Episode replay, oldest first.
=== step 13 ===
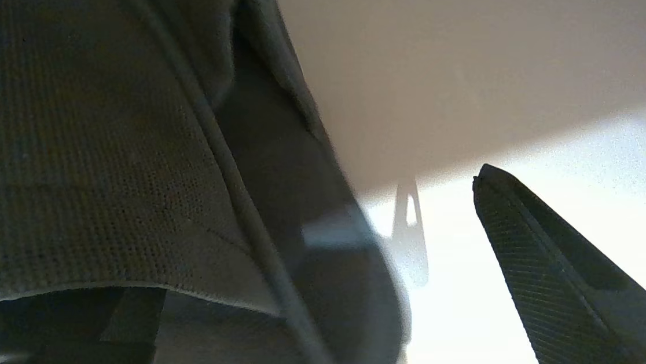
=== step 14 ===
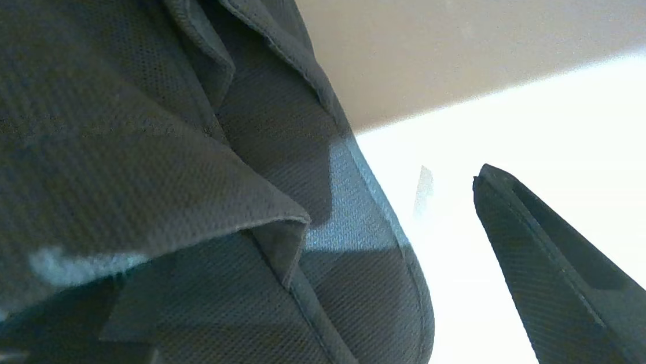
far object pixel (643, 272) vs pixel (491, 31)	pixel (643, 272)
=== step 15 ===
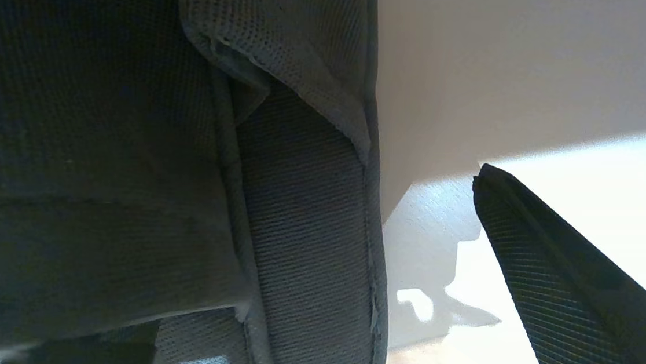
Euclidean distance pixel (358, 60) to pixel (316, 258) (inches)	3.1
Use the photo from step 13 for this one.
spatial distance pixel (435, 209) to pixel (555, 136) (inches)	4.3
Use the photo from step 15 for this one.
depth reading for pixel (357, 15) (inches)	5.8
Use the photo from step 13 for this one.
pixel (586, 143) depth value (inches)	10.1
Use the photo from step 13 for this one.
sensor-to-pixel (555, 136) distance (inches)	10.1
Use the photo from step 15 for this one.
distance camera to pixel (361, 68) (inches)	6.0
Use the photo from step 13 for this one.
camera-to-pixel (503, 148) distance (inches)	9.6
